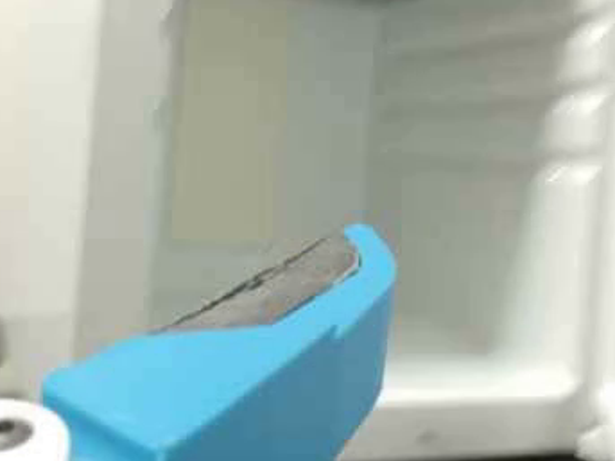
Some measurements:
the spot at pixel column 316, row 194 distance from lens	27.6 in
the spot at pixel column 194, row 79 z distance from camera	25.8 in
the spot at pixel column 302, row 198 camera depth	27.4 in
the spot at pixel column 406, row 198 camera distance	26.1 in
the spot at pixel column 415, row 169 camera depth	25.7 in
